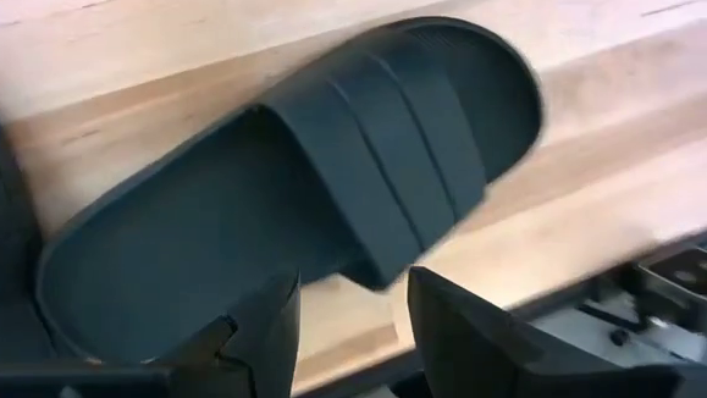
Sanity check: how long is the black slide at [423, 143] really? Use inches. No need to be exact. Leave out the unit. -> 11
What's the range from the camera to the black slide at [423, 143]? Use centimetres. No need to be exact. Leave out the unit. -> 17
